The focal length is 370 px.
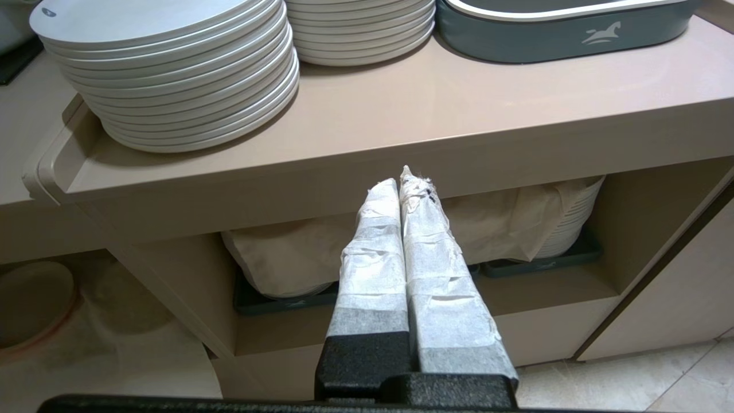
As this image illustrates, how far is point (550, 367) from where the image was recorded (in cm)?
106.1

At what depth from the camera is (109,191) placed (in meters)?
0.371

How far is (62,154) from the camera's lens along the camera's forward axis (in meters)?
0.371

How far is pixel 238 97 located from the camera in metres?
0.370

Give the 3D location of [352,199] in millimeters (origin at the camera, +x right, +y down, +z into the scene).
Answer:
(-18, -7, 434)

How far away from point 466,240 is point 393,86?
35.1 centimetres

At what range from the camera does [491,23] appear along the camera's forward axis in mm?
444

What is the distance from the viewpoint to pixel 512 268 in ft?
2.620

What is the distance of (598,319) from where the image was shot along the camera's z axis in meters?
0.867

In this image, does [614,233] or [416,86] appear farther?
[614,233]

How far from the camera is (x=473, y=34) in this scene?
466 mm

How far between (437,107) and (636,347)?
41.47 inches

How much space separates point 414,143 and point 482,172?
0.333 ft

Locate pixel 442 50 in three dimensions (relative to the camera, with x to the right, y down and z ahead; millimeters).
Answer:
(103, -215, 508)

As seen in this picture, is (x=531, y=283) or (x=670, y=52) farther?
(x=531, y=283)

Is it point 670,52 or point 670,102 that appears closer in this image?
point 670,102

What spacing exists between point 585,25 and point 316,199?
0.382 metres

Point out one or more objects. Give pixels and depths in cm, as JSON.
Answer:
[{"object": "stacked white plates", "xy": [172, 75], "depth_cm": 32.7}]
